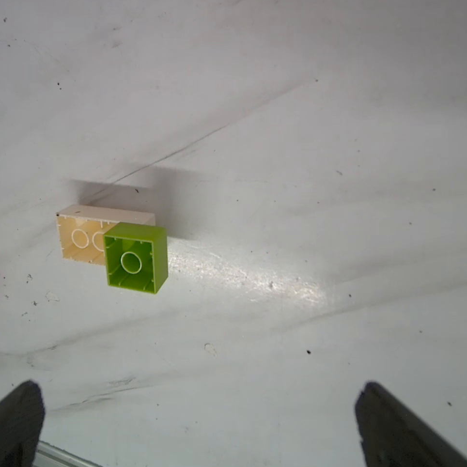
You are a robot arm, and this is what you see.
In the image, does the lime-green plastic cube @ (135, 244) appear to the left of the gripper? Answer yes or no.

Yes

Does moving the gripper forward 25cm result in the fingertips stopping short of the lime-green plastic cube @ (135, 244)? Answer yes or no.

No

